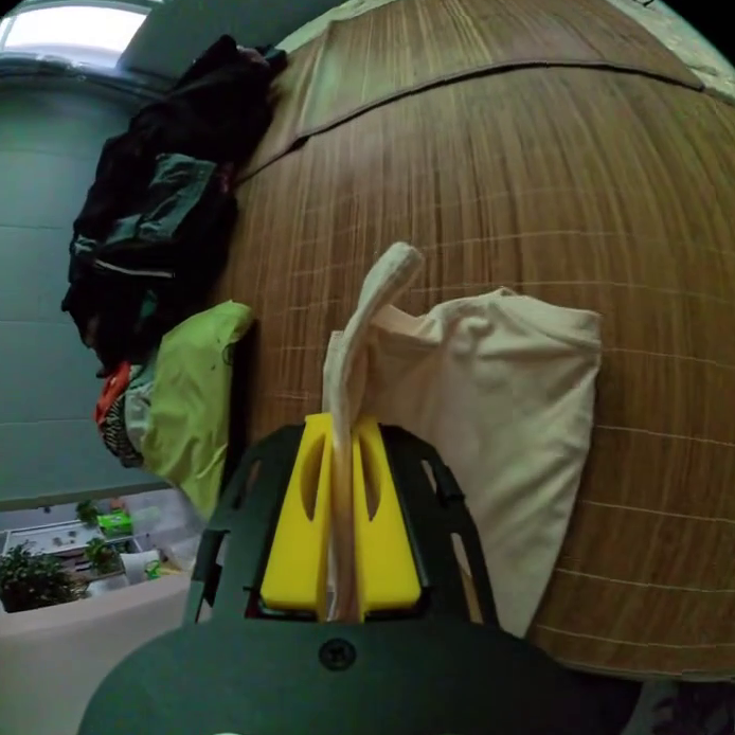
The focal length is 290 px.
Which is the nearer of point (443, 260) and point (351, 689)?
point (351, 689)

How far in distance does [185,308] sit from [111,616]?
2121mm

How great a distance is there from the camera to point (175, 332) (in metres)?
0.570

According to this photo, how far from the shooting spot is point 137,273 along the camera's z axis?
59.4 centimetres

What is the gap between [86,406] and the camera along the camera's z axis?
3.988ft

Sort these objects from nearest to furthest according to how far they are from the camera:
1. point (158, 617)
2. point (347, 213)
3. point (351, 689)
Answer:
point (351, 689)
point (347, 213)
point (158, 617)

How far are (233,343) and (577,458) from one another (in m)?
0.483

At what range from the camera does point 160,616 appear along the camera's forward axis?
121.2 centimetres

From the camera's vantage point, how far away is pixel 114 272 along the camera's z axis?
0.599m

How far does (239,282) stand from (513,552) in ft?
2.031

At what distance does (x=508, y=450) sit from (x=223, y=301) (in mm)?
589

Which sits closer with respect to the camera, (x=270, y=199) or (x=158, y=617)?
(x=270, y=199)

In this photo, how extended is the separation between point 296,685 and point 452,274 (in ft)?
1.122

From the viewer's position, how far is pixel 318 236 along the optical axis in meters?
0.442

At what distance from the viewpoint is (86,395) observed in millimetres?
1225

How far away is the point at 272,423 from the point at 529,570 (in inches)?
15.59

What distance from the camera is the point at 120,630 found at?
0.960 m

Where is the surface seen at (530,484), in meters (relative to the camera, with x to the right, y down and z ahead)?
(0.150, 0.098, 0.230)

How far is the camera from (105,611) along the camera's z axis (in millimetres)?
995

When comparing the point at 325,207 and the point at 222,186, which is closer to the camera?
the point at 325,207

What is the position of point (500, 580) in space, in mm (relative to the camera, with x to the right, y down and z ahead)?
(137, 199, 222)

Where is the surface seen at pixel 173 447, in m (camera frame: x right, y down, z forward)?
(-0.413, 0.153, 0.526)

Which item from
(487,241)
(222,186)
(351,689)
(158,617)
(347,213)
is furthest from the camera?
(158,617)
